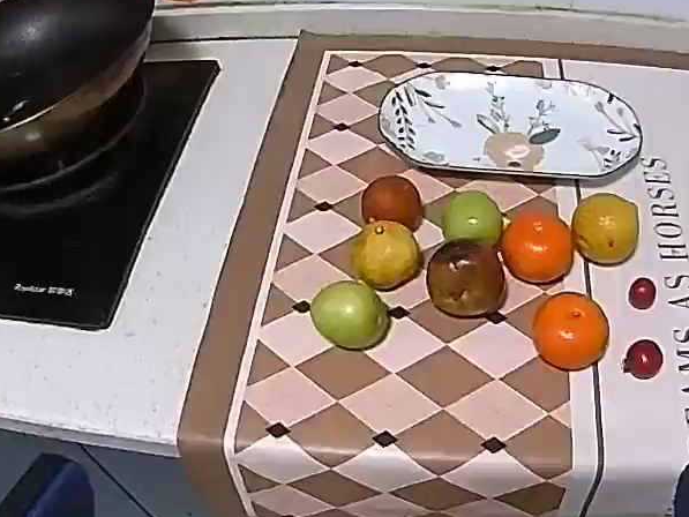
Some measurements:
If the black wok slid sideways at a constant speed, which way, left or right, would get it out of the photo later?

right

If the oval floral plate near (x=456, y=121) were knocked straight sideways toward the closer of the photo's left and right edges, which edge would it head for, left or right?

right

